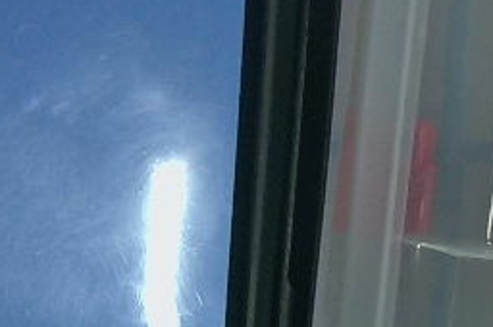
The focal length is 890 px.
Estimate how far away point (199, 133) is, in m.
0.441
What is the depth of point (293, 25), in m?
0.254
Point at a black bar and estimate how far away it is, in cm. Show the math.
Position in the image: (285, 112)
Opposite edges: (241, 96), (331, 103)
Size in the image = sqrt((331 - 241)^2 + (103 - 96)^2) = 90 px
Physical size ≈ 2.7 cm
Distance from the camera = focal length * physical size / size in the image = 890 * 2.7 / 90 = 26.7 cm
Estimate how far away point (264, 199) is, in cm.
26.3
